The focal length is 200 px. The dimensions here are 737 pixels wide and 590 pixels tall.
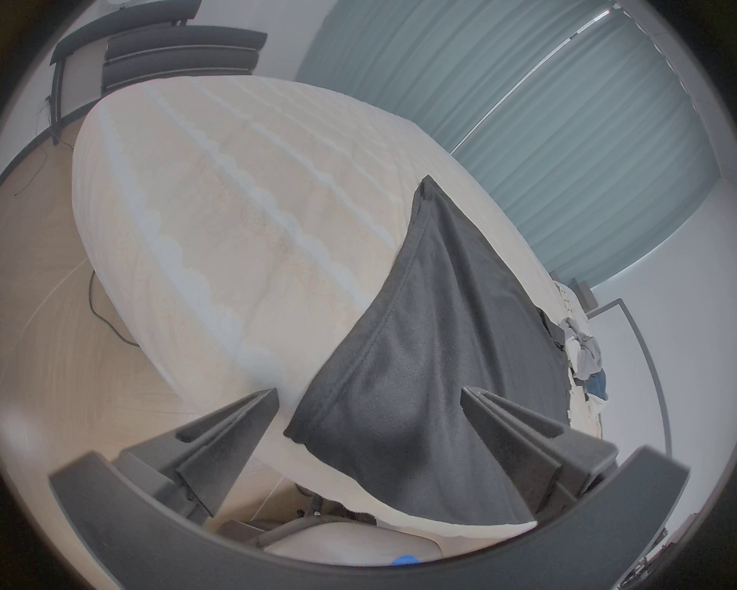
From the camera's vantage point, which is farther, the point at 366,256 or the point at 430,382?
the point at 366,256

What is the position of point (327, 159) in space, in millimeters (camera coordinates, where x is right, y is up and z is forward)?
(-46, 155, 198)

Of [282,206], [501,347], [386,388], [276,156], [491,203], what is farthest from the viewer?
[491,203]

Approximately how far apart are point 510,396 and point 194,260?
297mm

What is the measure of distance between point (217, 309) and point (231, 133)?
0.188 meters

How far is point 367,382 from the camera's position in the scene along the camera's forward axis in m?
0.107

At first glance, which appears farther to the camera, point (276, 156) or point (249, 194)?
point (276, 156)

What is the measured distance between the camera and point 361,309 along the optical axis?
0.431 ft

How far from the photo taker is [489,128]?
3.247 ft

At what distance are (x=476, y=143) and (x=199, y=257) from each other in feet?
5.617

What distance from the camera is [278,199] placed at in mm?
135

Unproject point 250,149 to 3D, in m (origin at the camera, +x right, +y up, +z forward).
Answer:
(-0.109, 0.135, 0.142)

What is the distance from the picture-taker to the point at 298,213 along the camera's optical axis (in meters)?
0.139

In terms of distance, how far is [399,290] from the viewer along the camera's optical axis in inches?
6.12

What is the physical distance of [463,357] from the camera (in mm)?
158

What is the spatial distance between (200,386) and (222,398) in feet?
0.038

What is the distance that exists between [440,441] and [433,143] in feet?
3.788

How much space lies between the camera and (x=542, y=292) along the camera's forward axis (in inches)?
21.95

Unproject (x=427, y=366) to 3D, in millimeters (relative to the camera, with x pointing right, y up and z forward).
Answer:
(43, -51, 135)

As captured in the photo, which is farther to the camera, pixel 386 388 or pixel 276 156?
pixel 276 156

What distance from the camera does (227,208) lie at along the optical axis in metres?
0.108

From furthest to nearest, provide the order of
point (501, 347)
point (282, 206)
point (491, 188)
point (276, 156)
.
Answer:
point (491, 188) → point (501, 347) → point (276, 156) → point (282, 206)

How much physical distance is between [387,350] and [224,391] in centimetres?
9.4
